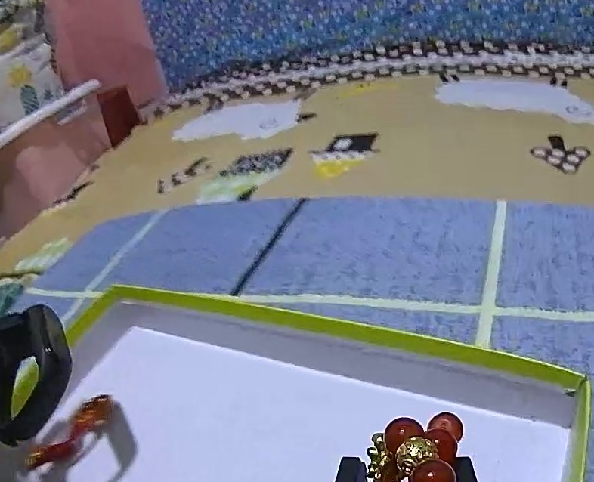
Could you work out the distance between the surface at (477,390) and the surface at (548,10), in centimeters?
124.2 cm
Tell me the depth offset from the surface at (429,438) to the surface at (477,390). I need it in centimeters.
6.1 cm
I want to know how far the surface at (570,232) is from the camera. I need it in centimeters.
26.5 cm
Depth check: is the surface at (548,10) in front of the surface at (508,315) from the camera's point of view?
no
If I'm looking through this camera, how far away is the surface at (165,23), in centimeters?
137.4 cm
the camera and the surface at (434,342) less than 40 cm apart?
yes
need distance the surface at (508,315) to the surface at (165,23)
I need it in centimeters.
149.5 cm
